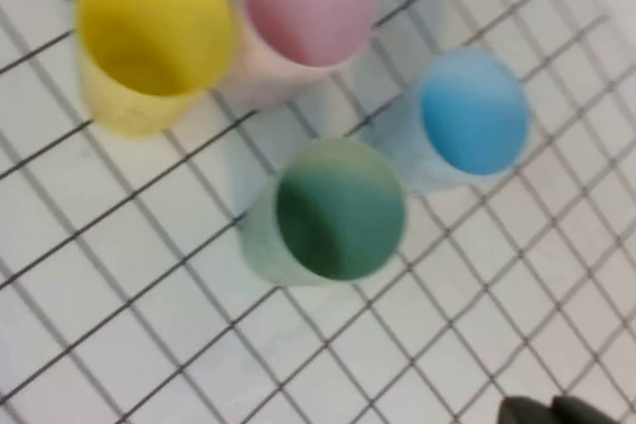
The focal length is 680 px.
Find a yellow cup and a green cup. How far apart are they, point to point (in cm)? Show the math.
Yellow cup: at (157, 38), depth ≈ 37.7 cm
Green cup: at (328, 223), depth ≈ 41.4 cm
Gap across the image ≈ 13.9 cm
Depth gap = 41.4 - 37.7 = 3.7 cm
Total distance = √(gap across the image² + depth gap²) = √(13.9² + 3.7²) = 14.4 cm
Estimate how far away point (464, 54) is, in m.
0.39
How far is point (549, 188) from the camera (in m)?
0.50
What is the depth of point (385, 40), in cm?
47.0
